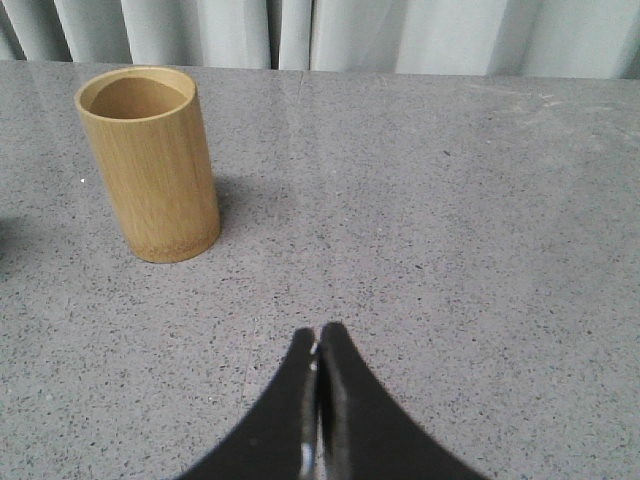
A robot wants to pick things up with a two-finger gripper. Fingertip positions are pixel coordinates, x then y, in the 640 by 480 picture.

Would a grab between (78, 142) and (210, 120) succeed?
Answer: Yes

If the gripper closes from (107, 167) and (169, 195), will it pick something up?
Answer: No

